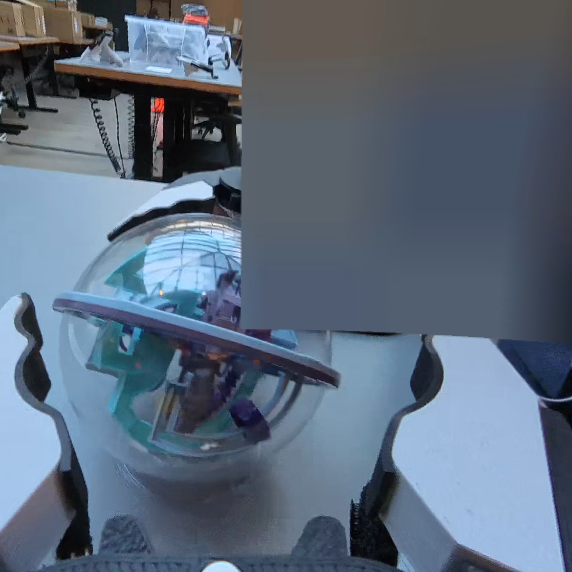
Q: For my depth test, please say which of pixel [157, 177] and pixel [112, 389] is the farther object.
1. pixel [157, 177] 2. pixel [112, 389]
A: 1
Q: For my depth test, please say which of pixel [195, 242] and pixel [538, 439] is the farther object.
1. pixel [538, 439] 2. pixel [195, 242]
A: 2
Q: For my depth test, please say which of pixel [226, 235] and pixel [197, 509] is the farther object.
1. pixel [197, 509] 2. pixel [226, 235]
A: 1
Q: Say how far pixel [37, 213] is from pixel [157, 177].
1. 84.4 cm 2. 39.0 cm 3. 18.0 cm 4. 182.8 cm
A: 4
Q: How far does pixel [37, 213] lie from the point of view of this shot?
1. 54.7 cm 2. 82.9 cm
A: 1
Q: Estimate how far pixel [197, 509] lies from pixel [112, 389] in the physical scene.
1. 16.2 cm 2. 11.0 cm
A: 2
